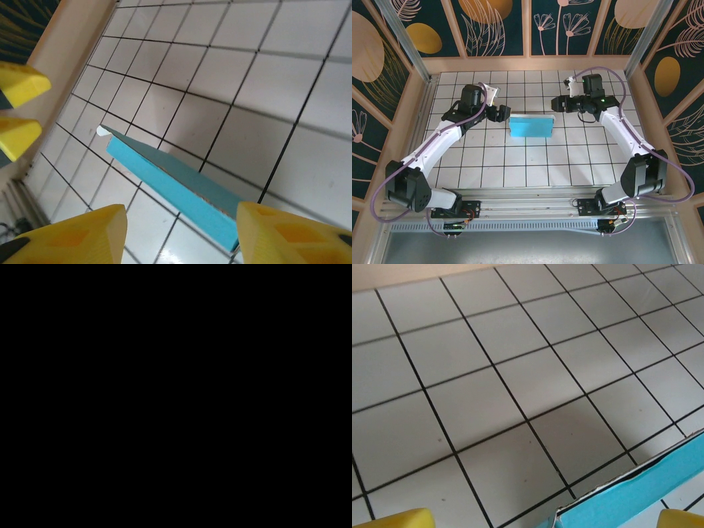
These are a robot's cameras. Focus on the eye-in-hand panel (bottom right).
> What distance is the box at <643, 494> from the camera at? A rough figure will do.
194 mm
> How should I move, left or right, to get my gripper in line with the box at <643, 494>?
right
